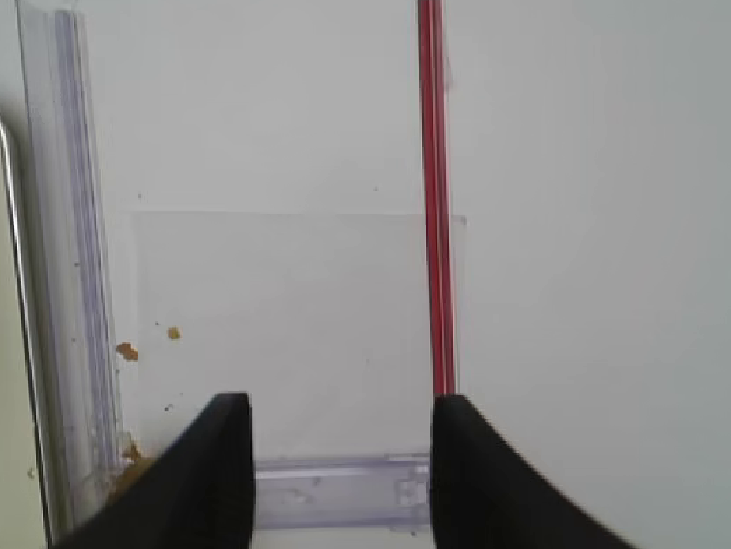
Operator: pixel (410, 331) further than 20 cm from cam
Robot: yep
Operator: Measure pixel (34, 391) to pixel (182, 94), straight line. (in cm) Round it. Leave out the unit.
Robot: 15
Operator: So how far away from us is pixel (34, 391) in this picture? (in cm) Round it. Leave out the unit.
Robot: 31
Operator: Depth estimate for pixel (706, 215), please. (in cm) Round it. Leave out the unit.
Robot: 32
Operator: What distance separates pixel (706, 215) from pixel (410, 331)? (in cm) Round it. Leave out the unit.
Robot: 14
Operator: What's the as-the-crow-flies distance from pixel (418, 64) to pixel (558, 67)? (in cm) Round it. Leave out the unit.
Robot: 6
